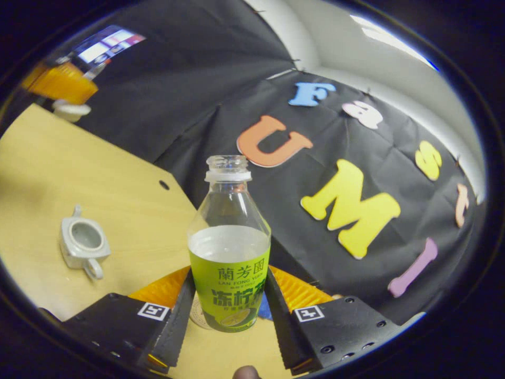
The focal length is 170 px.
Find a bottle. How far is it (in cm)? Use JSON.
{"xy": [228, 230], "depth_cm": 9.8}
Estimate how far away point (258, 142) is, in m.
0.78
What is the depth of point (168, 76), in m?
0.78
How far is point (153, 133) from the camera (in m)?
0.83
